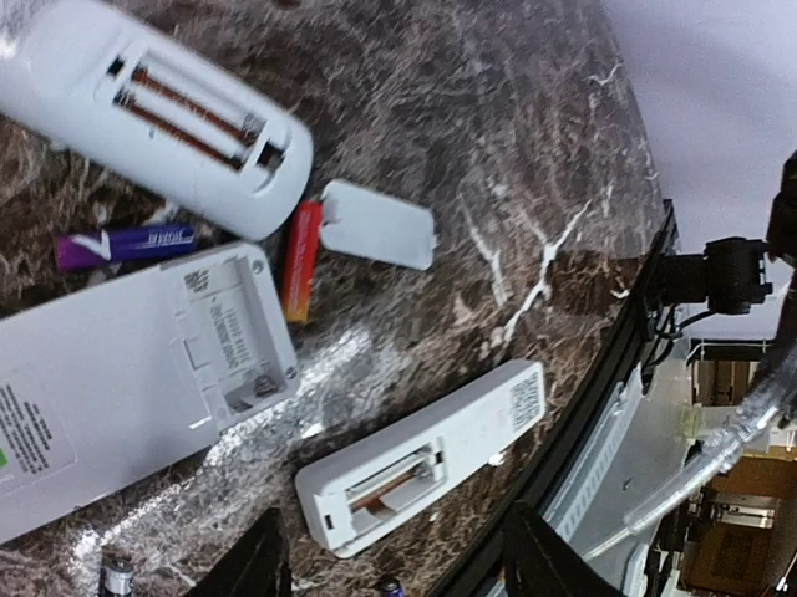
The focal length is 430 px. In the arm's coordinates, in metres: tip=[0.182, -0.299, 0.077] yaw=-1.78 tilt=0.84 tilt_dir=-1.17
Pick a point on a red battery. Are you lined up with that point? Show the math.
Red battery: at (308, 218)
Where the gripper would land if it went straight down: (269, 456)
Error right in the picture ~ 0.013 m
Error up in the picture ~ 0.084 m
Picture right, in the arm's axes = (cos(yaw), sin(yaw)) = (cos(-1.78), sin(-1.78)) = (-0.208, -0.978)
Picture up, in the arm's axes = (-sin(yaw), cos(yaw)) = (0.978, -0.208)
Move = error right * picture right + error up * picture up = 0.013 * (-0.208, -0.978) + 0.084 * (0.978, -0.208) = (0.079, -0.030) m
New position = tip + move = (0.182, -0.299) + (0.079, -0.030) = (0.261, -0.329) m
Length of the move = sqrt(0.079**2 + (-0.030)**2) = 0.085 m
Lined up (within 0.02 m)? 0.085 >= 0.02, so no
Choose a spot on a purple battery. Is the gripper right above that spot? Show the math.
Purple battery: at (92, 249)
Where the gripper would land if it went straight down: (269, 456)
Error right in the picture ~ -0.059 m
Error up in the picture ~ 0.069 m
Picture right, in the arm's axes = (cos(yaw), sin(yaw)) = (cos(-1.78), sin(-1.78)) = (-0.208, -0.978)
Picture up, in the arm's axes = (-sin(yaw), cos(yaw)) = (0.978, -0.208)
Move = error right * picture right + error up * picture up = -0.059 * (-0.208, -0.978) + 0.069 * (0.978, -0.208) = (0.080, 0.043) m
New position = tip + move = (0.182, -0.299) + (0.080, 0.043) = (0.262, -0.256) m
Length of the move = sqrt(0.080**2 + 0.043**2) = 0.091 m
Lined up (within 0.02 m)? 0.091 >= 0.02, so no
